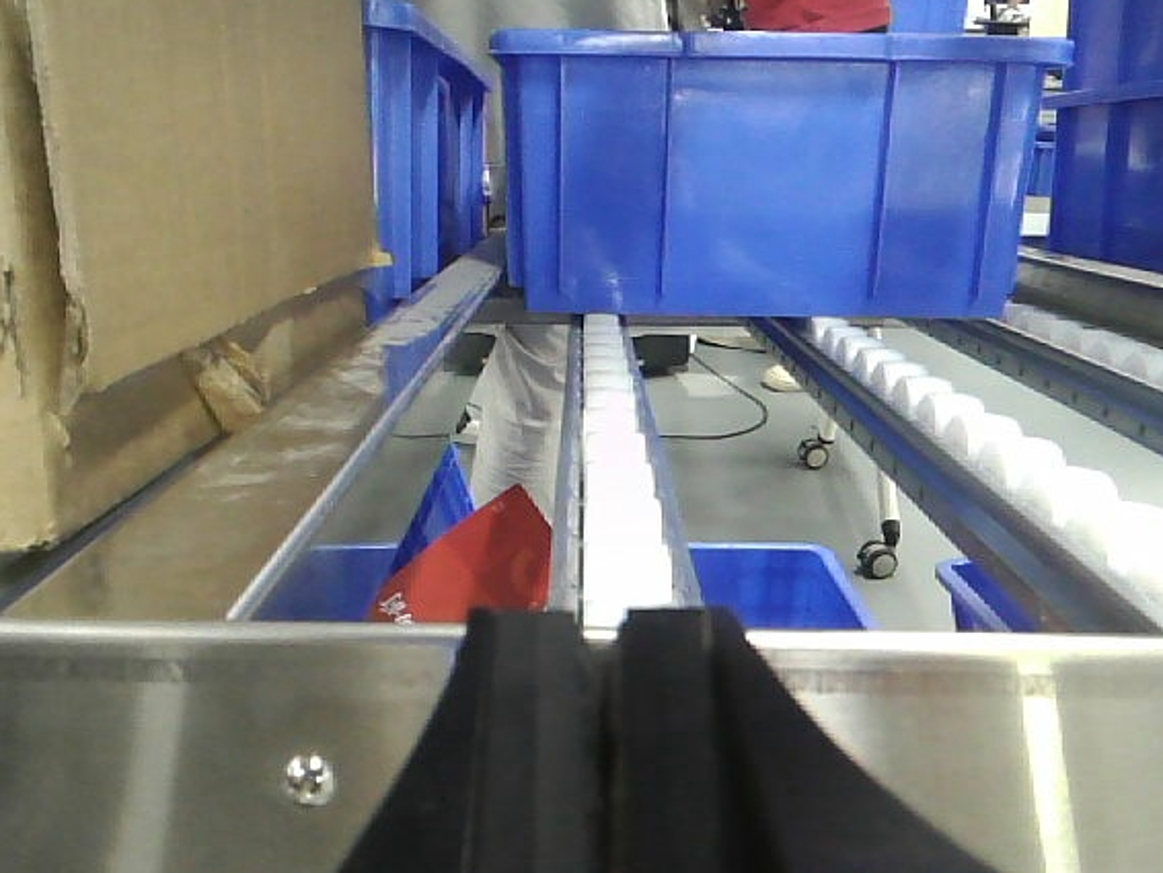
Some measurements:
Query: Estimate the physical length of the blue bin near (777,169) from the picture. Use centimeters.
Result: 32.6 cm
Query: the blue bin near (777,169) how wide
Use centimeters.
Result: 17.3 cm
